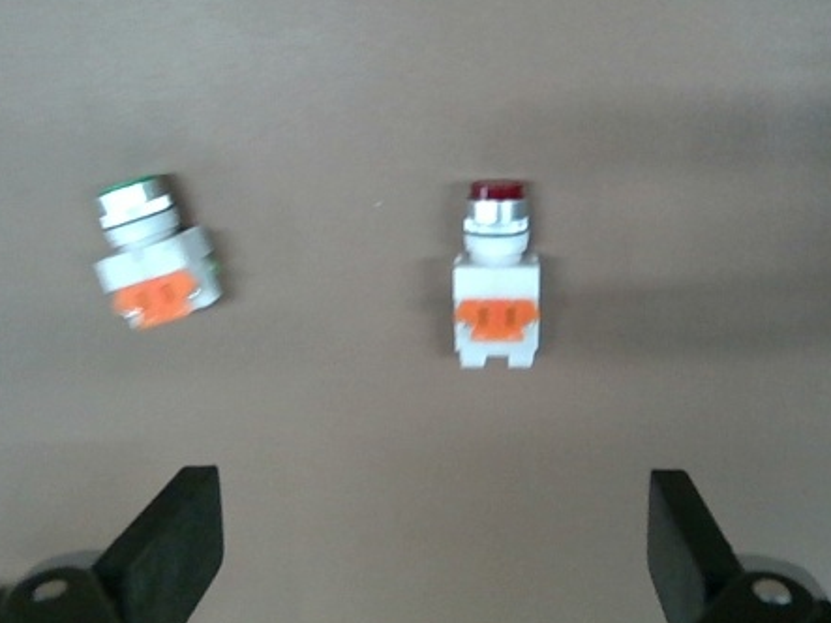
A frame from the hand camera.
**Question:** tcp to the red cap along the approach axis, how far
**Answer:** roughly 6.3 inches

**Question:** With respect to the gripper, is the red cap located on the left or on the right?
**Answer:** right

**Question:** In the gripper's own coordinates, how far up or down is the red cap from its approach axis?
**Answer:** up by 2.7 inches

